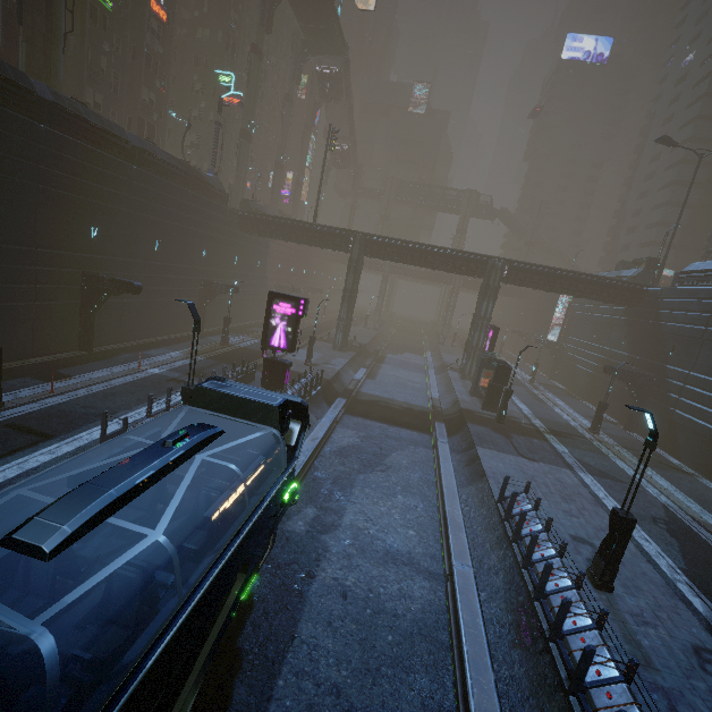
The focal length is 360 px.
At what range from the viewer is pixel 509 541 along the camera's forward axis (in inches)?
496

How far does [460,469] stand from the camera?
1895 centimetres

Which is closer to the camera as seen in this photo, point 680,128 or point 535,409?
point 535,409

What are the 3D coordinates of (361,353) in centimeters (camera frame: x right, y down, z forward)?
(58, -35, 4178)

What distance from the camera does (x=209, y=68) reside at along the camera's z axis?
44.5 meters

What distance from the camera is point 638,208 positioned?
6324cm

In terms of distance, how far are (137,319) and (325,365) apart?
14.8 metres

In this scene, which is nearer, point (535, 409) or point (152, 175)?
point (152, 175)

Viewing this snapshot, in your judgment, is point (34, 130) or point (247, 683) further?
point (34, 130)

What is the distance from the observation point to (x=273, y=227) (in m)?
36.8

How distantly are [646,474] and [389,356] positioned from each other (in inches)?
1163

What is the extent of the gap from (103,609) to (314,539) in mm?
8601

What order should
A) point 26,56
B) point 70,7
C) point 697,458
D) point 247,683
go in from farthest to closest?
1. point 70,7
2. point 697,458
3. point 26,56
4. point 247,683

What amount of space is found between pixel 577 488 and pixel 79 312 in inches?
1152

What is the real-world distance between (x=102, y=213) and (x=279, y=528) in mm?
21653

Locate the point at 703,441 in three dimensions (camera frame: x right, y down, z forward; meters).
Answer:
(22.26, 5.47, 23.29)

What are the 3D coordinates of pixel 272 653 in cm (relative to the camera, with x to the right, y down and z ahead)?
(-193, 688, 844)

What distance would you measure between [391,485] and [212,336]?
78.7 ft

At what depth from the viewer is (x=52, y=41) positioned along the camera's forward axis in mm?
21200

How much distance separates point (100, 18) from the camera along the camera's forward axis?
28.9 metres

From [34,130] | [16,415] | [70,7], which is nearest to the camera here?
[16,415]

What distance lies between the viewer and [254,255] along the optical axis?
43.1m

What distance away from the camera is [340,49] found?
5093cm
